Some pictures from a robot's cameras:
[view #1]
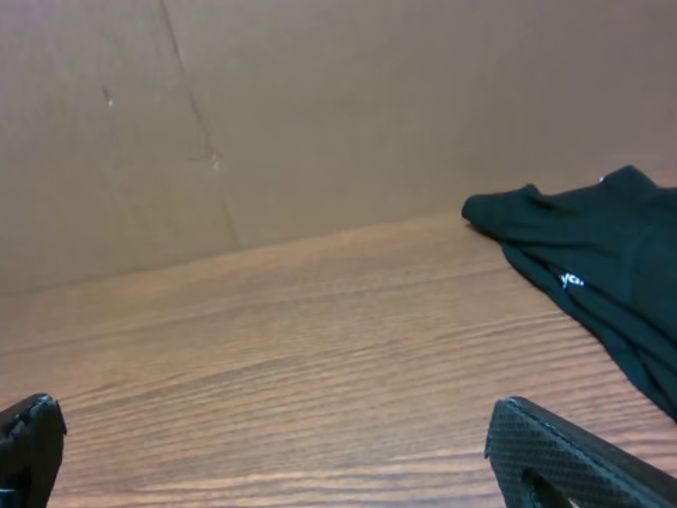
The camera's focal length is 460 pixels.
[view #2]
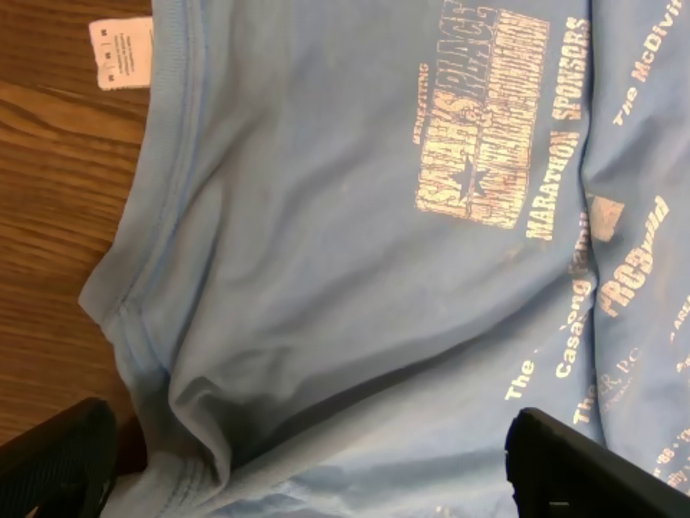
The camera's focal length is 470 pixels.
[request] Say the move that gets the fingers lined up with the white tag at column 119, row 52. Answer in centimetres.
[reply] left: 7.7 centimeters, then up: 6.5 centimeters
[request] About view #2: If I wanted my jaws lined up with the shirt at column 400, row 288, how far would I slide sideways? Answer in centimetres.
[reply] right: 4.0 centimeters
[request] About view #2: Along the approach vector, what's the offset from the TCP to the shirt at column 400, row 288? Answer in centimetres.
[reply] 11.6 centimeters
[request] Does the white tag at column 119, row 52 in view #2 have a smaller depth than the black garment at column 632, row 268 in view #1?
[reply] yes
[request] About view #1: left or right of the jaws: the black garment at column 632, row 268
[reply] right
